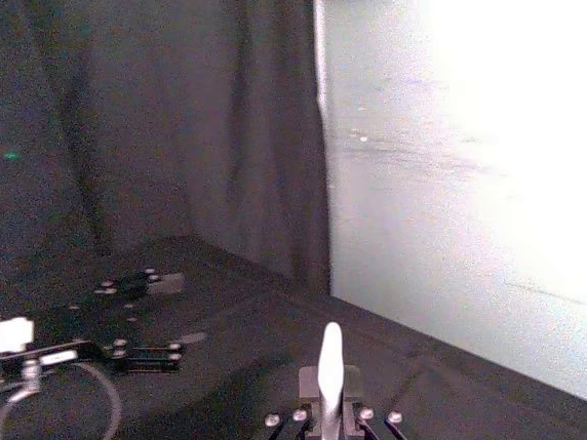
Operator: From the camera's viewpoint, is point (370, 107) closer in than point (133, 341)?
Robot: No.
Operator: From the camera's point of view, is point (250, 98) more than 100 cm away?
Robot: No.
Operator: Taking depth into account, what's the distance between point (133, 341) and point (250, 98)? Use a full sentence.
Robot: A straight line from point (133, 341) to point (250, 98) would be 60.7 cm long.
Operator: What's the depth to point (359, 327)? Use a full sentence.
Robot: In camera coordinates, point (359, 327) has a depth of 50.9 cm.
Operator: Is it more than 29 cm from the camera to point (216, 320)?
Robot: Yes.
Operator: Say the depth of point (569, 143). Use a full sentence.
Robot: The depth of point (569, 143) is 58.5 cm.
